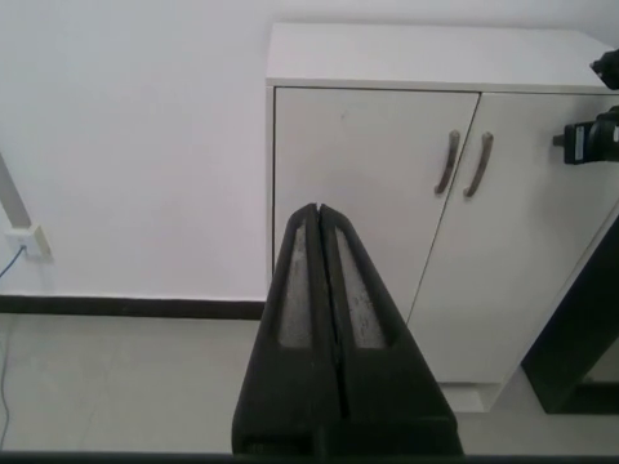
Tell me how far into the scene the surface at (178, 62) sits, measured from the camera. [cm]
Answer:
72.5 centimetres
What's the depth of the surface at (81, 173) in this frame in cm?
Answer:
84.8 centimetres
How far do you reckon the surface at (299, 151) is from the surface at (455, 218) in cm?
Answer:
25.2 centimetres
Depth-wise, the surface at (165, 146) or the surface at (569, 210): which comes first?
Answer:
the surface at (569, 210)
